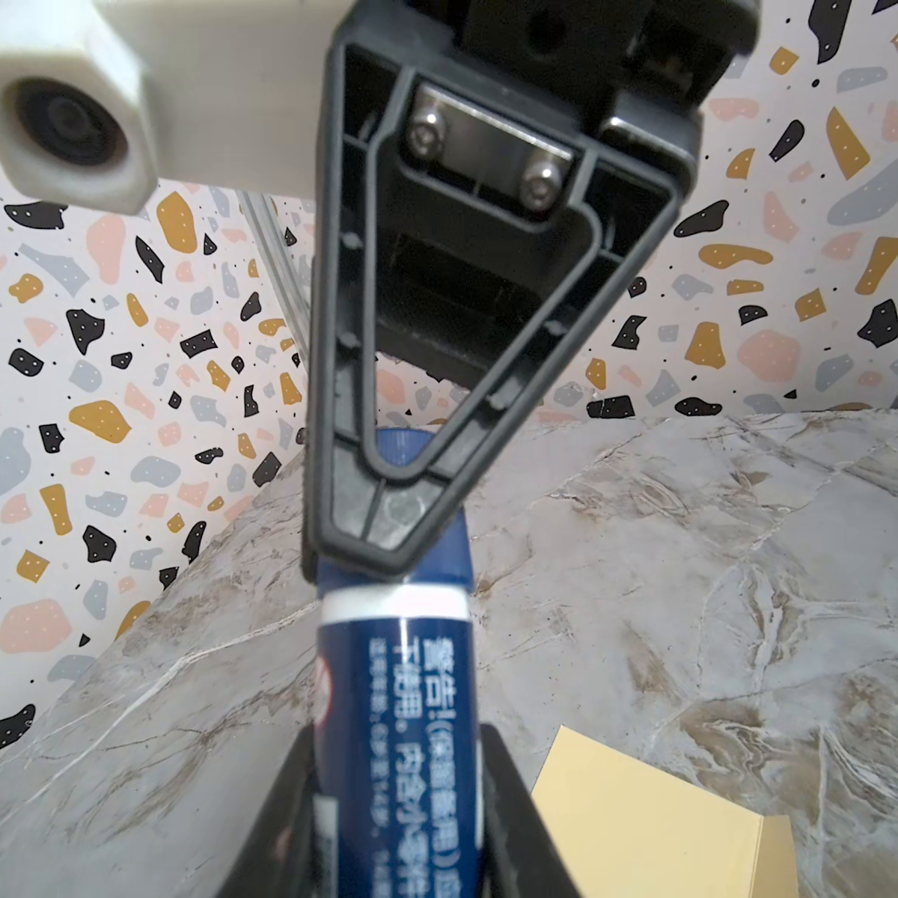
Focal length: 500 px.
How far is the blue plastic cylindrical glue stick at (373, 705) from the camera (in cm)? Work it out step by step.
Actual size ≈ 2.3 cm
Edges: (313, 706), (475, 704)
Size in the image = √((475 - 313)² + (706 - 704)²) = 162 px
Distance from the camera = focal length × actual size / size in the image = 500 × 2.3 / 162 = 7.1 cm
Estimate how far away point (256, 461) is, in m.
0.737
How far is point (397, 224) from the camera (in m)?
0.098
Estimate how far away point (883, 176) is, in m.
0.444
